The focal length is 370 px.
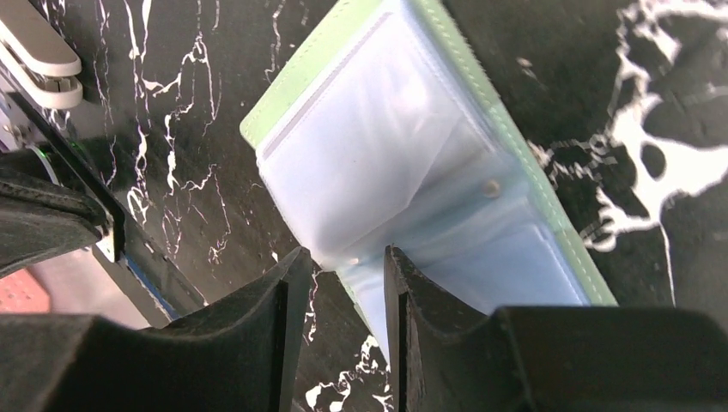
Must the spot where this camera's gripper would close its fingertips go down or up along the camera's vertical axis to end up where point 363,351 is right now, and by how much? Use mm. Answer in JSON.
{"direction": "down", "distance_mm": 55}

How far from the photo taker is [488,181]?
0.12m

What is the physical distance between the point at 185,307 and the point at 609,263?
1.006 ft

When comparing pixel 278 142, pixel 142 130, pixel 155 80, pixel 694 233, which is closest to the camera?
pixel 694 233

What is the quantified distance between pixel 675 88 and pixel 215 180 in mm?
205

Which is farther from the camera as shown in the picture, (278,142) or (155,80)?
(155,80)

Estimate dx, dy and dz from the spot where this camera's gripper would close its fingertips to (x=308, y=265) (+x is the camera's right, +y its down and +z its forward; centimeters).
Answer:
(-1.4, 0.4, -0.2)

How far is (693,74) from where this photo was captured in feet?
0.28

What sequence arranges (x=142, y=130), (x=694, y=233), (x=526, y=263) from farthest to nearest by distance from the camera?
(x=142, y=130) > (x=526, y=263) > (x=694, y=233)

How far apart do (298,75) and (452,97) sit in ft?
0.22

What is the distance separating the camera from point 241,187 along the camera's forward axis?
203 mm

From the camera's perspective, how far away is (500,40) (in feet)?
0.35

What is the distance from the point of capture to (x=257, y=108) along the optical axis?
174mm

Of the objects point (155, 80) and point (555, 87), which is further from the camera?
point (155, 80)

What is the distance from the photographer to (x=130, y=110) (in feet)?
0.81

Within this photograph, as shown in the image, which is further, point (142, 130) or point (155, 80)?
point (142, 130)

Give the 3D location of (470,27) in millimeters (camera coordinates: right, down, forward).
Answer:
(32, -55, 111)

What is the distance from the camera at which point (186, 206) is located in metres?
0.24

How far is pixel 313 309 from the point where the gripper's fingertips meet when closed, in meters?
0.07

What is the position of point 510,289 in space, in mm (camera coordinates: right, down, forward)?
(51, 28, 129)

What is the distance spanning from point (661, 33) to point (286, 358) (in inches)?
4.93

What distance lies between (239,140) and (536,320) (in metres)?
0.18

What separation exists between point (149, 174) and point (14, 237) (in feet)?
0.49

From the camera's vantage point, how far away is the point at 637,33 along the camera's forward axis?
3.55 inches

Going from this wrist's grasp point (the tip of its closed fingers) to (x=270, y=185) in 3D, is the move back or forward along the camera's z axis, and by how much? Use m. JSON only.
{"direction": "forward", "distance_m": 0.034}

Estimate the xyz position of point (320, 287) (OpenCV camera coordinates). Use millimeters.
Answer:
(-23, 40, 193)

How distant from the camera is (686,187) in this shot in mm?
95
